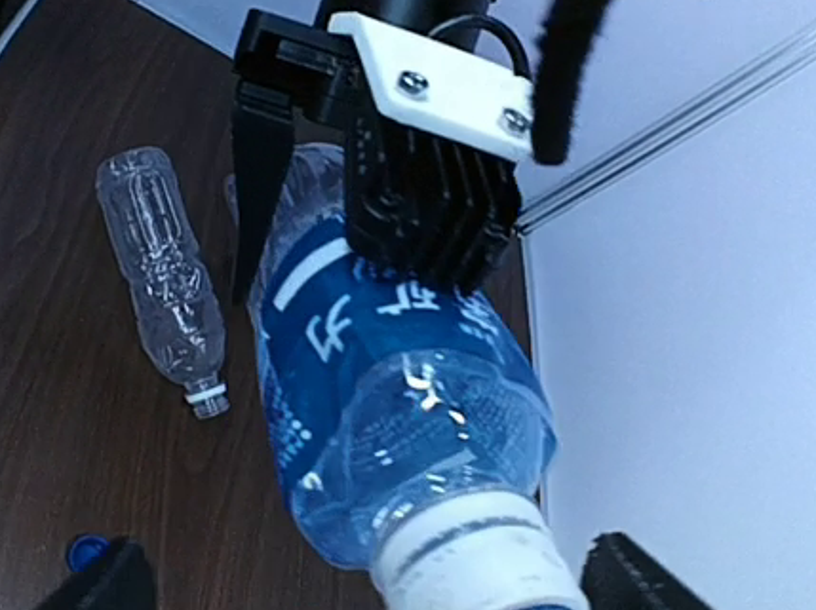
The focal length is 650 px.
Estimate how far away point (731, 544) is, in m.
0.515
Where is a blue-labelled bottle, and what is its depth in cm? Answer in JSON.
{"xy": [408, 407], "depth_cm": 11.2}
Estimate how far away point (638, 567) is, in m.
0.077
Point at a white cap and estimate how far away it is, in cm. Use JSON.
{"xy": [484, 597], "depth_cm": 8.1}
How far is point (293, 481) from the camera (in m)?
0.122
